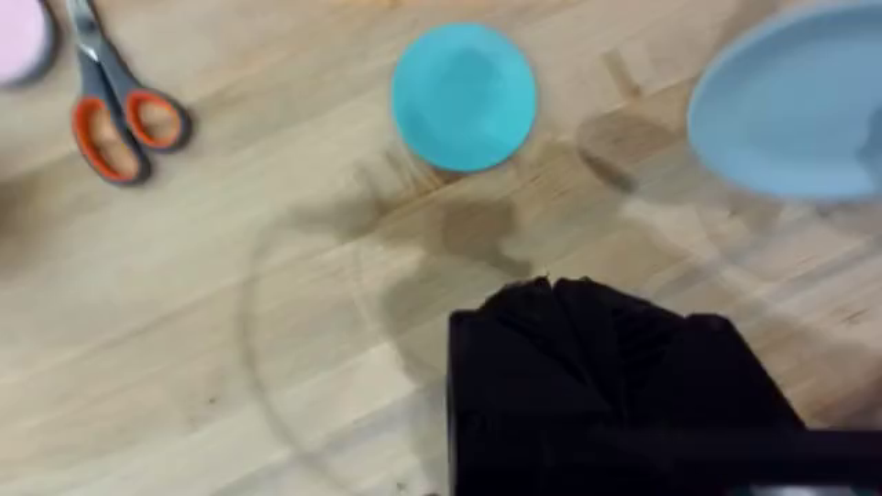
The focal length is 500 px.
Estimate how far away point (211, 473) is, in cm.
39.0
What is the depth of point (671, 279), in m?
0.42
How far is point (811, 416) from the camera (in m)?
0.43
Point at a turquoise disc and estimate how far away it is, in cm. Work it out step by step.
Position in the image: (463, 95)
Edges: (392, 97), (536, 97)
Size in the image = 536 - 392 = 144 px
True size ~ 11.5 cm
Distance from the camera = focal length * true size / size in the image = 500 * 11.5 / 144 = 39.9 cm
